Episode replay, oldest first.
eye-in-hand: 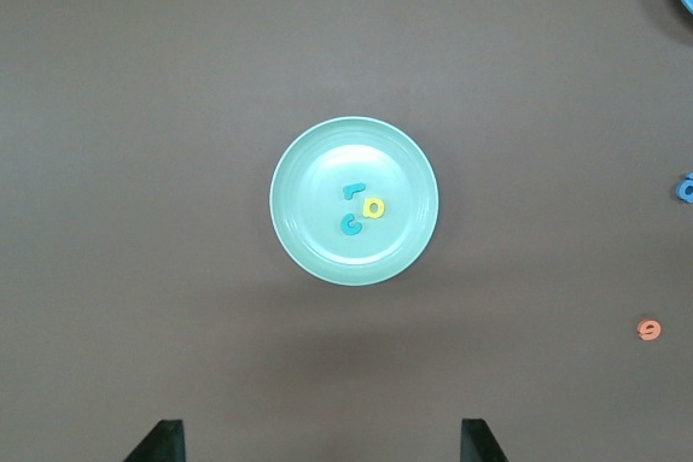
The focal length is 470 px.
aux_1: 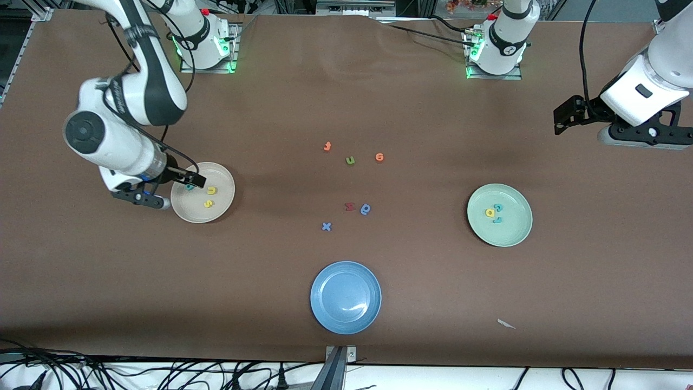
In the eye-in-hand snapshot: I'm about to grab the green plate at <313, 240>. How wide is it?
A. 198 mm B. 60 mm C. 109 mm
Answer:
A. 198 mm
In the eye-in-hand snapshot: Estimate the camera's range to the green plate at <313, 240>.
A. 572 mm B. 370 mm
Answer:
A. 572 mm
